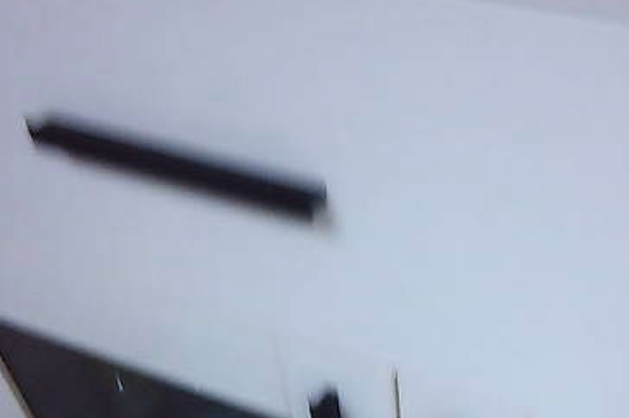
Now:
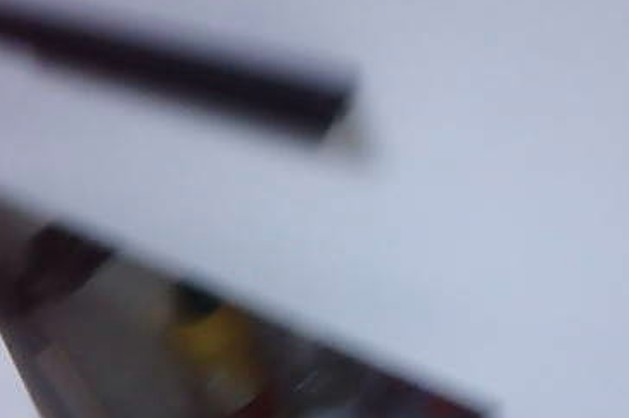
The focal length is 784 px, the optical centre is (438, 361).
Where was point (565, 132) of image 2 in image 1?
[443, 219]
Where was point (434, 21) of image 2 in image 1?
[373, 164]
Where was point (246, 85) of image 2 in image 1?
[259, 190]
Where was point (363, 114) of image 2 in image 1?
[332, 210]
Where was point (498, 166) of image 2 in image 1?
[407, 235]
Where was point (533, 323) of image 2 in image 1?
[425, 318]
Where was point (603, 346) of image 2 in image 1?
[465, 328]
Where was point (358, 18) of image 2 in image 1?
[329, 158]
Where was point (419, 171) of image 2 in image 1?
[359, 236]
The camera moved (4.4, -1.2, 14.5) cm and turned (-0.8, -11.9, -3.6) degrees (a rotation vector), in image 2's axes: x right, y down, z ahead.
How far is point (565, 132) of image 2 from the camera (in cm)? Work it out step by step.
Match in image 1: (443, 219)
Lens distortion: small
Corrected for the turn = (443, 219) rotated by (0.8, 11.9, 3.6) degrees = (618, 210)
Parallax in y = 210 - 132 = 78 px
Pixels from centre = 210 - 361 = -151 px
Depth = (focal length × move down - pixels from centre × move ahead) / parallax = (784 × (-1.2) - (-151) × 14.5) / 78 = (-940.8 - (-2189.5)) / 78 = 1248.7 / 78 = 16.0 cm
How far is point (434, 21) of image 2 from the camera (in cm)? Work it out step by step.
Match in image 1: (373, 164)
Lens distortion: small
Corrected for the turn = (373, 164) rotated by (0.8, 11.9, 3.6) degrees = (549, 152)
Parallax in y = 152 - 21 = 131 px
Pixels from centre = 152 - 361 = -209 px
Depth = (focal length × move down - pixels from centre × move ahead) / parallax = (784 × (-1.2) - (-209) × 14.5) / 131 = (-940.8 - (-3030.5)) / 131 = 2089.7 / 131 = 16.0 cm
